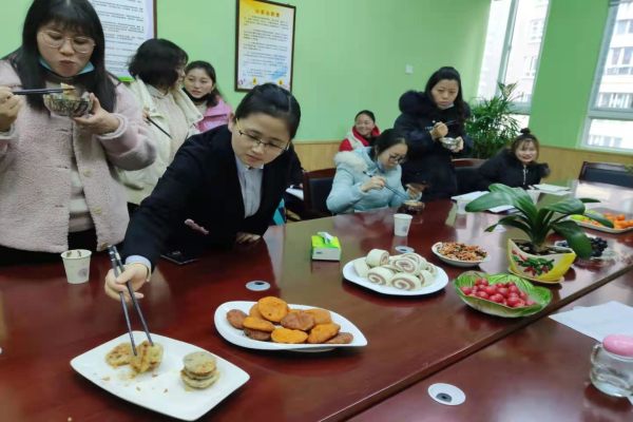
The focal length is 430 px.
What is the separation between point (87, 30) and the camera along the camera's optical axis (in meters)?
1.20

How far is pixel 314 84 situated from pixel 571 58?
3.38 meters

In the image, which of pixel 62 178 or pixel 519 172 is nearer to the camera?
pixel 62 178

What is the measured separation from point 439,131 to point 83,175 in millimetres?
1941

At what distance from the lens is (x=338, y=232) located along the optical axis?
1.73 m

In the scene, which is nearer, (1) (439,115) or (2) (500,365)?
(2) (500,365)

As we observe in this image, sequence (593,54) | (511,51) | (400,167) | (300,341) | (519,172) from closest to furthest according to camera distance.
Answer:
(300,341), (400,167), (519,172), (593,54), (511,51)

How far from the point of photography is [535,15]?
583 cm

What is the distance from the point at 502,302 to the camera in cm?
108

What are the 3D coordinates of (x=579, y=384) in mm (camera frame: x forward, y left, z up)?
(858, -527, -347)

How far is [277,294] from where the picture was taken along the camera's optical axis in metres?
1.12

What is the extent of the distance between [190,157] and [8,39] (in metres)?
2.41

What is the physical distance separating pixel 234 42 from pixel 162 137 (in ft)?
6.43

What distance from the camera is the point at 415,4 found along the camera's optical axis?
5078 millimetres

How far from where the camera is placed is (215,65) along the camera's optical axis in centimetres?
372

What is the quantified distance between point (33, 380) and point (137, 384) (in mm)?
181

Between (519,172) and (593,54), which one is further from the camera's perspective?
(593,54)

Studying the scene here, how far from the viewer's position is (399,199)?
2.43m

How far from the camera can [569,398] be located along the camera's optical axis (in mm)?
814

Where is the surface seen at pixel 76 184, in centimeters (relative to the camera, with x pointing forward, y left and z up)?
(123, 69, 8)

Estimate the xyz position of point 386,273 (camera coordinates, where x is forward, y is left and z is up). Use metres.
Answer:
(1.21, -0.20, -0.18)

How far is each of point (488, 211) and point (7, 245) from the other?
2.08 metres

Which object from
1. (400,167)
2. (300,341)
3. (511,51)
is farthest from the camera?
(511,51)
